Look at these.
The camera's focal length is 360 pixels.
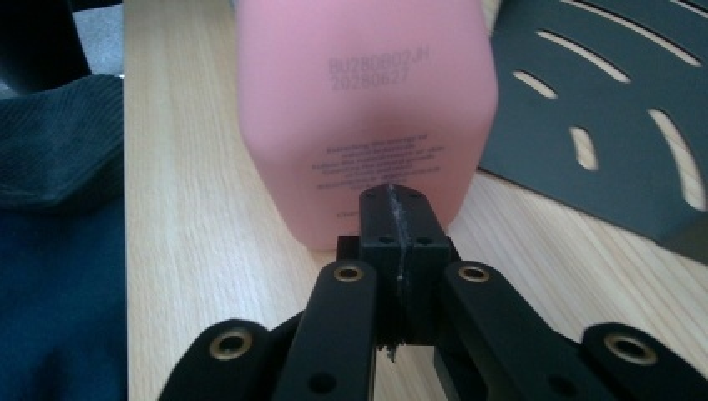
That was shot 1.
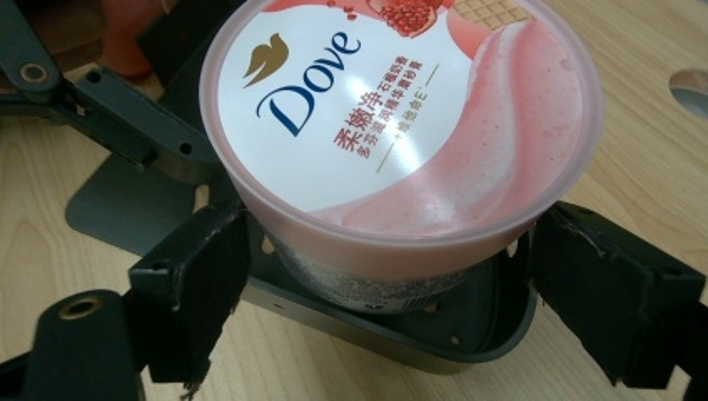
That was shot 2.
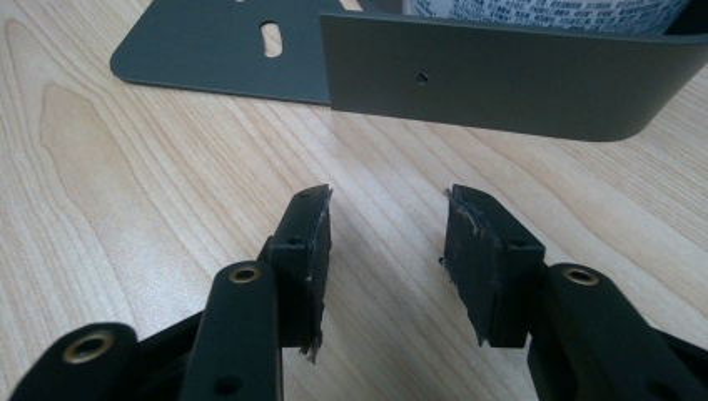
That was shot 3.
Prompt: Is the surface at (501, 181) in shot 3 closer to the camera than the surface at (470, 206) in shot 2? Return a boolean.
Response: false

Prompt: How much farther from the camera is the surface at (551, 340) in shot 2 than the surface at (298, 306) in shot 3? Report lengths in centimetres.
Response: 8.4

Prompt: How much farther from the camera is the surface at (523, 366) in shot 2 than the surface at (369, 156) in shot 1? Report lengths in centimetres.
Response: 6.1

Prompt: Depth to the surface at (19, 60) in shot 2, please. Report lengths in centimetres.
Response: 9.1

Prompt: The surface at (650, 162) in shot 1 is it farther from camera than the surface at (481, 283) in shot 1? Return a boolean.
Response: true

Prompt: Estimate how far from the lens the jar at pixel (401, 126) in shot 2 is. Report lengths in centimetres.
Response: 7.2

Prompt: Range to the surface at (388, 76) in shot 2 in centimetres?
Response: 7.8

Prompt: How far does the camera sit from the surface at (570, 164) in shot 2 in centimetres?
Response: 6.8

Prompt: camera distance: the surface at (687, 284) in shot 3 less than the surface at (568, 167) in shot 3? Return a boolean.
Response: true

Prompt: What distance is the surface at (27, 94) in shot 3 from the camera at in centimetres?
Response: 15.2

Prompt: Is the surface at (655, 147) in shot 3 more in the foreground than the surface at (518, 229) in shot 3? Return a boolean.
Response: false

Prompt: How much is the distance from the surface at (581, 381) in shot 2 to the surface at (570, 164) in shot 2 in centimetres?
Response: 12.5

